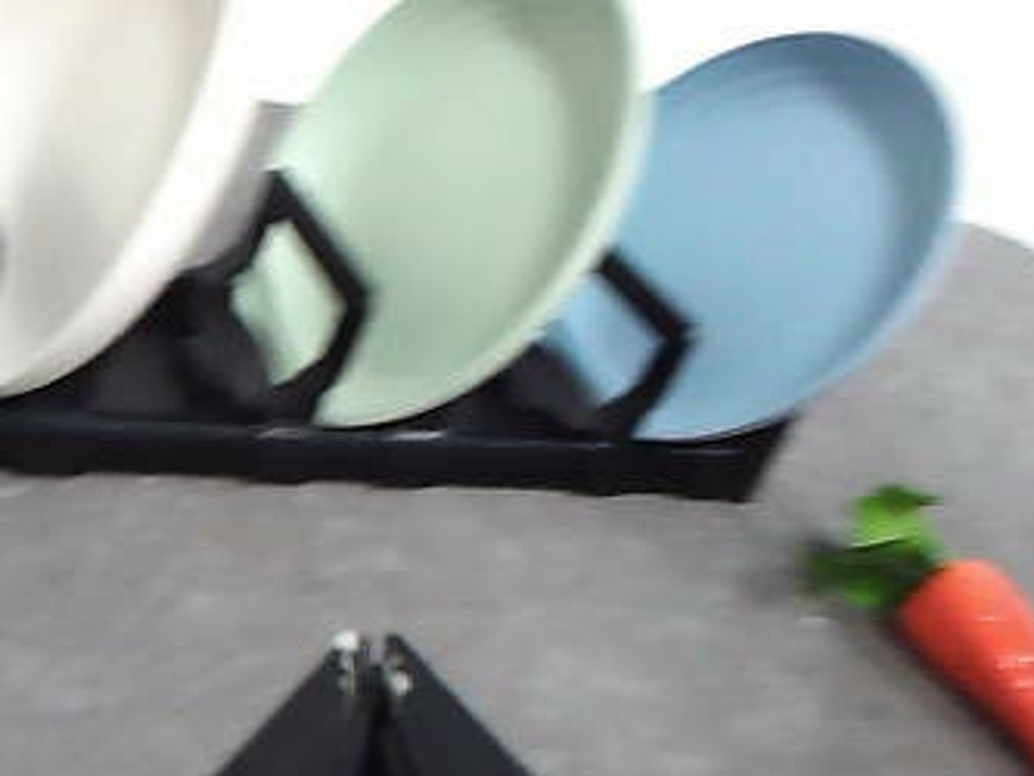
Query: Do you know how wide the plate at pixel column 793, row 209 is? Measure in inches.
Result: That'd be about 5.7in.
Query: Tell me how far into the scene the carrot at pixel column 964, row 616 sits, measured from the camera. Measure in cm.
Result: 52.5cm or so.
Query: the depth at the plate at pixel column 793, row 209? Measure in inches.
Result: I'd estimate 23.7in.
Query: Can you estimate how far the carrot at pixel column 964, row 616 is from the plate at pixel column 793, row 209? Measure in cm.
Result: It's about 18.3cm.
